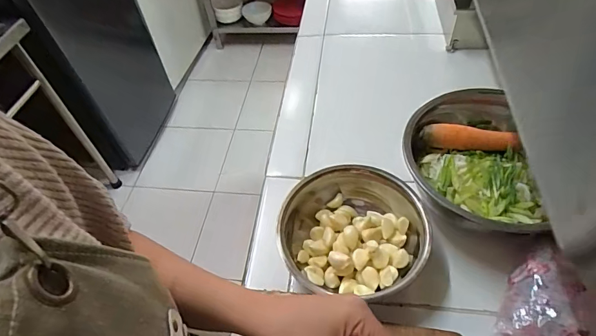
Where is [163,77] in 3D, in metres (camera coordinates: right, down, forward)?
(-0.806, -0.543, 2.222)

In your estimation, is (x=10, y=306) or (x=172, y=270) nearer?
(x=10, y=306)

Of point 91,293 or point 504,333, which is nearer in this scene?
point 91,293

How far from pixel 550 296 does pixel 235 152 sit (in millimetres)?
1767

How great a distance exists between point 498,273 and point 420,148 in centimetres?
18.9

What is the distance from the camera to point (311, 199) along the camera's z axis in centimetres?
53.4

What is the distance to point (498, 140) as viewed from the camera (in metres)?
0.501

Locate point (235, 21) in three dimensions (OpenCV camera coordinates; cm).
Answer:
(-40.8, -95.8, 243.2)

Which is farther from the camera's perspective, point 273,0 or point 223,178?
point 273,0

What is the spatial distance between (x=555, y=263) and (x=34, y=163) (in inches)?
19.21

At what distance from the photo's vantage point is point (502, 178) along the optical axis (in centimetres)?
46.4

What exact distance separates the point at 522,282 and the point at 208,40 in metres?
2.430

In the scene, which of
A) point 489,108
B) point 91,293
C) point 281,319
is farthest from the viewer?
point 489,108

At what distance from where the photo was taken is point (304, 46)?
1387mm

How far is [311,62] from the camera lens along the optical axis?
1.424m

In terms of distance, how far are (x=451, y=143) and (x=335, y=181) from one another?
171 millimetres

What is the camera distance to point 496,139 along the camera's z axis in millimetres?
501

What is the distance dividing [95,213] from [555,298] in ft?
1.461

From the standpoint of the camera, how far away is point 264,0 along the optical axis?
2.358 meters

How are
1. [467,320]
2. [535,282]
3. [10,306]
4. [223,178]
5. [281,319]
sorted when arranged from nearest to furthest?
[10,306] → [281,319] → [535,282] → [467,320] → [223,178]

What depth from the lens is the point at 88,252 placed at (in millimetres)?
230

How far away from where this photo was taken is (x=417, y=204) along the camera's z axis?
0.464m

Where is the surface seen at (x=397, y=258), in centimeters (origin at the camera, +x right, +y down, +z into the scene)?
(12.1, 11.1, 45.3)
